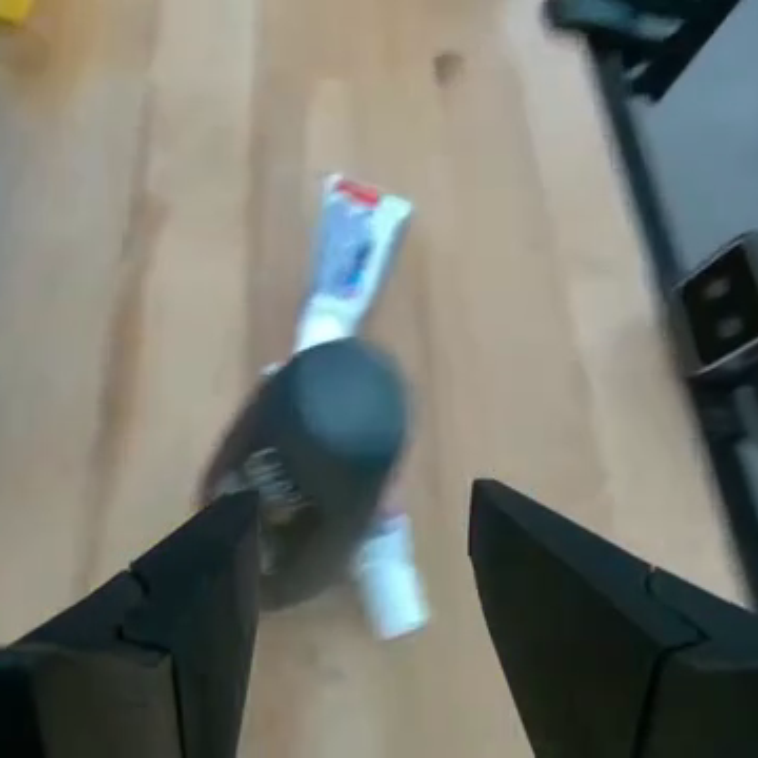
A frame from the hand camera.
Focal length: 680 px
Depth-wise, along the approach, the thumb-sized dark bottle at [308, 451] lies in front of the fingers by 22 mm.
